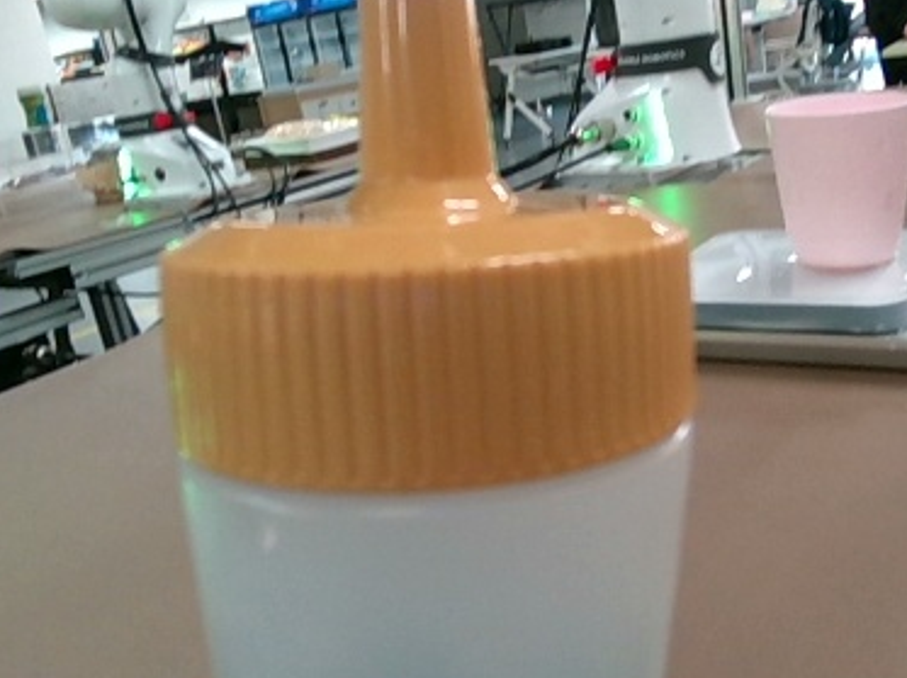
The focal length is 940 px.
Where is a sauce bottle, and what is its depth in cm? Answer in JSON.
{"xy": [434, 533], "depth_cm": 7.3}
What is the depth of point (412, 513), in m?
0.073
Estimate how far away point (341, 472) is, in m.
0.072
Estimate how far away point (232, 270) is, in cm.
7.4
